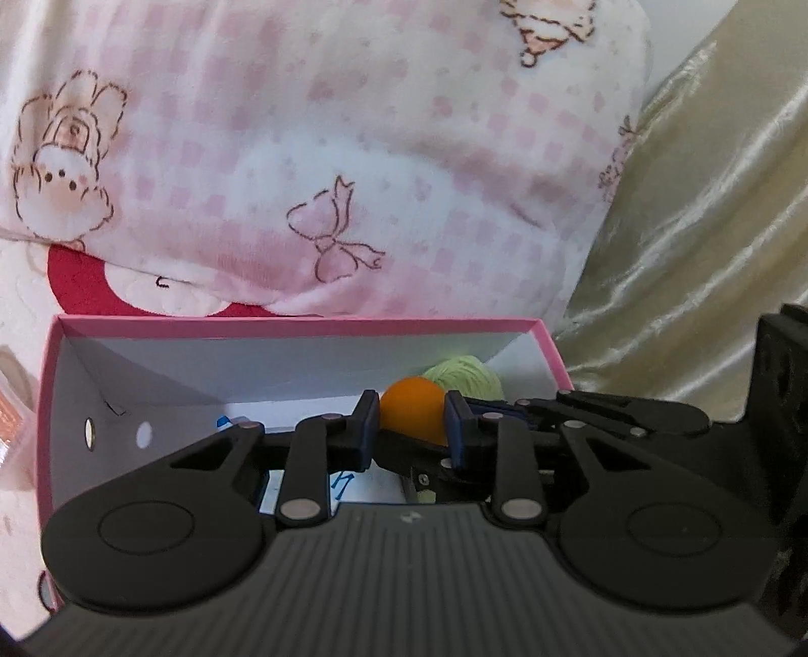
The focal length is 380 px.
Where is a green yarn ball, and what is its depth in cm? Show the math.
Pixel: (467, 375)
Edges: (435, 366), (501, 386)
Size in the image = √((501 − 435)² + (386 − 366)²) = 69 px
True size ≈ 4.7 cm
Depth = focal length × true size ÷ size in the image = 380 × 4.7 ÷ 69 = 25.9 cm
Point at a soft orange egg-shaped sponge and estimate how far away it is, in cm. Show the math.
Pixel: (410, 407)
Edges: (413, 376), (413, 437)
Size in the image = 437 − 376 = 61 px
True size ≈ 2.6 cm
Depth = focal length × true size ÷ size in the image = 380 × 2.6 ÷ 61 = 16.2 cm
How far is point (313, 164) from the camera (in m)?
0.22
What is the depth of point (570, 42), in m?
0.20
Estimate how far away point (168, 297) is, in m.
0.24
